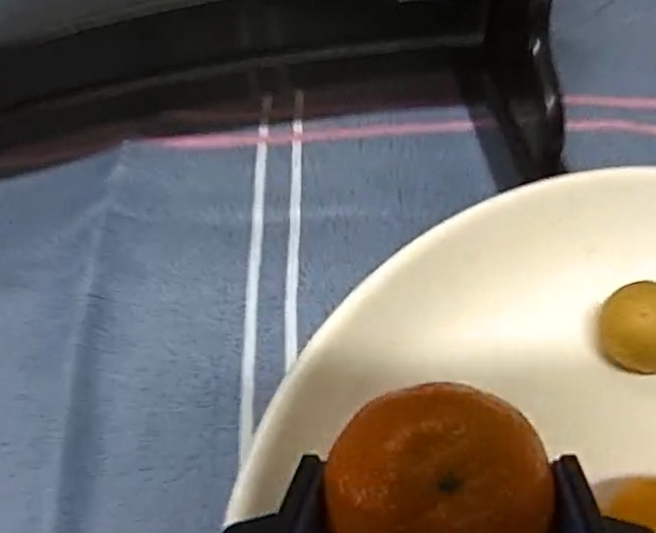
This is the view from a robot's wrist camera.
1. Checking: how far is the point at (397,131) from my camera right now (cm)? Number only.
23.3
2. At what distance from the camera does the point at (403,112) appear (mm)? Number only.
239
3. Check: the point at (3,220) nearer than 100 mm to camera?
no
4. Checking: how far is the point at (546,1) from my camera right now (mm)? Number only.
170
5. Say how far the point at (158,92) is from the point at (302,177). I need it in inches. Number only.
2.4
